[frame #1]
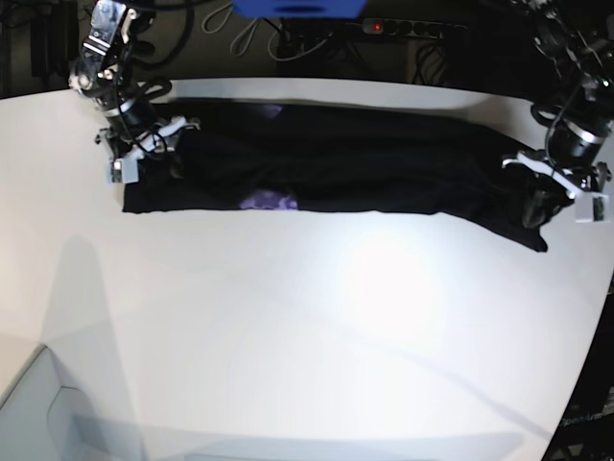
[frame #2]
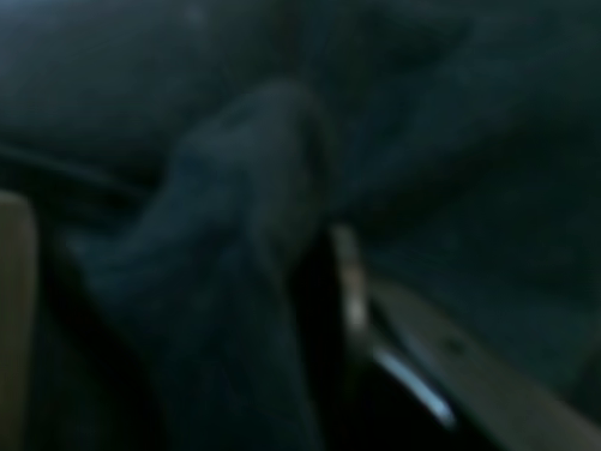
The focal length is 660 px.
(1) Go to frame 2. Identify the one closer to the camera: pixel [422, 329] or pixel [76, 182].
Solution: pixel [422, 329]
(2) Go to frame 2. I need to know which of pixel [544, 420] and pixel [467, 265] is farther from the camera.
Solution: pixel [467, 265]
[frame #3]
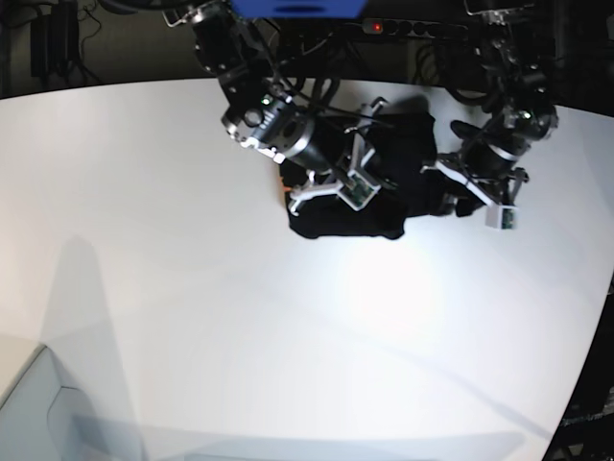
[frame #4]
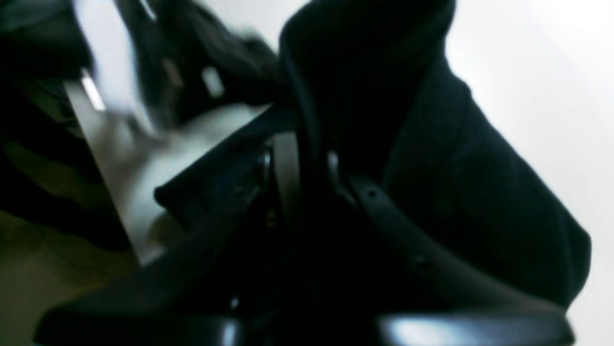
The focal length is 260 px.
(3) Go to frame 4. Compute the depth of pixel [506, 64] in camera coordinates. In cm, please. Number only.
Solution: 22.8
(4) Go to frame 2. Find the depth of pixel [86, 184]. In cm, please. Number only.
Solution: 11.3
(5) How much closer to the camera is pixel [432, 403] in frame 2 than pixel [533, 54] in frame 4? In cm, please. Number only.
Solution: 15.4
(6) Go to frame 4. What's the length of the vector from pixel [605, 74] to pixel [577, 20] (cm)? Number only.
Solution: 6.2
